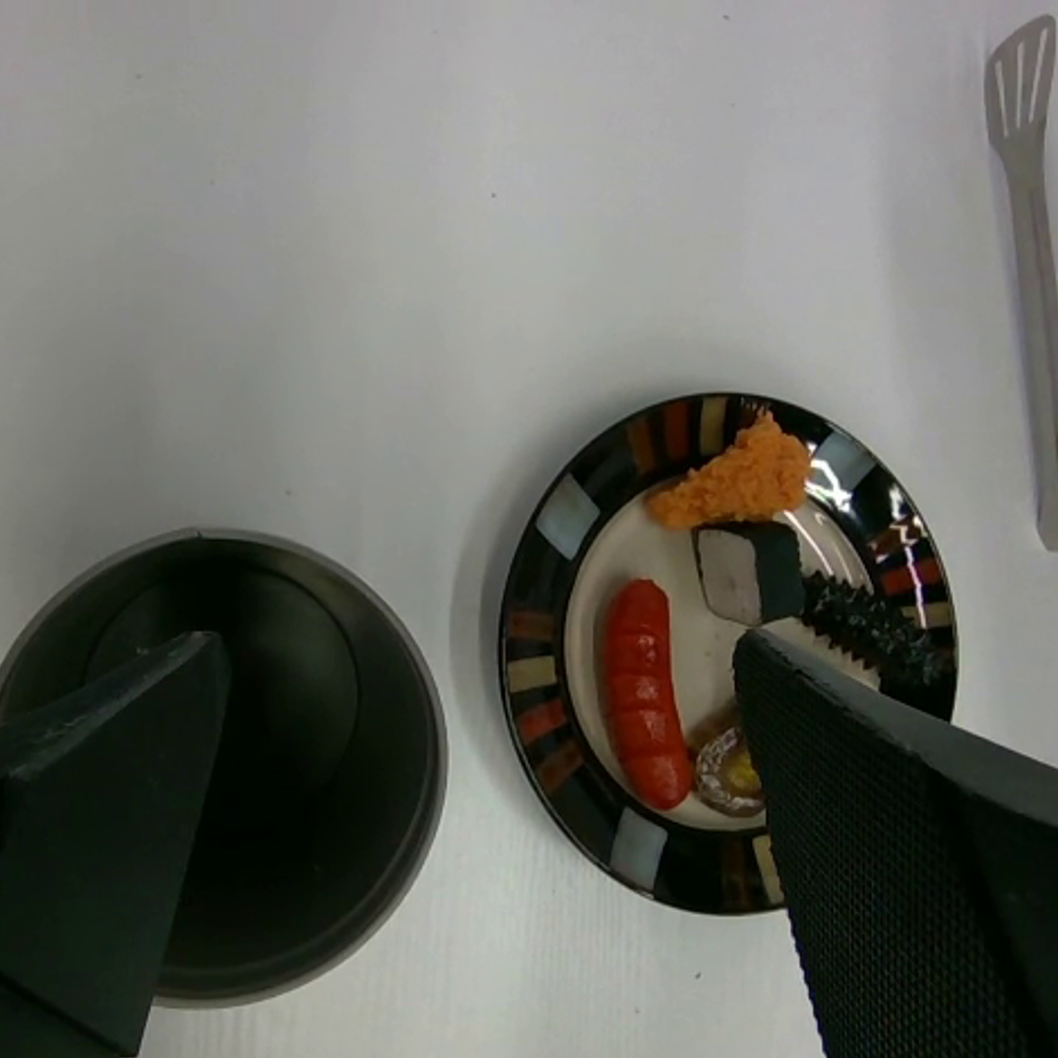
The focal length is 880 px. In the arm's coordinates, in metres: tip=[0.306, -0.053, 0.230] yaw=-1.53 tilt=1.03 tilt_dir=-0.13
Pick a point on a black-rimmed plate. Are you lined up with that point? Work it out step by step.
Black-rimmed plate: at (529, 652)
Where the gripper would land if lowered vertically: (397, 654)
Gap right in the picture ~ 0.076 m
Gap up in the picture ~ 0.002 m
Picture right, in the arm's axes = (cos(yaw), sin(yaw)) = (cos(-1.53), sin(-1.53)) = (0.041, -0.999)
Picture up, in the arm's axes = (-sin(yaw), cos(yaw)) = (0.999, 0.041)
Move = gap right * picture right + gap up * picture up = 0.076 * (0.041, -0.999) + 0.002 * (0.999, 0.041) = (0.005, -0.076) m
New position = tip + move = (0.306, -0.053) + (0.005, -0.076) = (0.311, -0.129) m
Distance to move = sqrt(0.005**2 + (-0.076)**2) = 0.076 m
Lined up (within 0.02 m)? 0.076 >= 0.02, so no
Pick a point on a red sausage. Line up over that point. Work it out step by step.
Red sausage: at (643, 692)
Where the gripper would land if lowered vertically: (397, 654)
Gap right in the picture ~ 0.123 m
Gap up in the picture ~ -0.014 m
Picture right, in the arm's axes = (cos(yaw), sin(yaw)) = (cos(-1.53), sin(-1.53)) = (0.041, -0.999)
Picture up, in the arm's axes = (-sin(yaw), cos(yaw)) = (0.999, 0.041)
Move = gap right * picture right + gap up * picture up = 0.123 * (0.041, -0.999) + (-0.014) * (0.999, 0.041) = (-0.009, -0.123) m
New position = tip + move = (0.306, -0.053) + (-0.009, -0.123) = (0.297, -0.176) m
Distance to move = sqrt((-0.009)**2 + (-0.123)**2) = 0.123 m
Lined up before moving (within 0.02 m)? 0.123 >= 0.02, so no
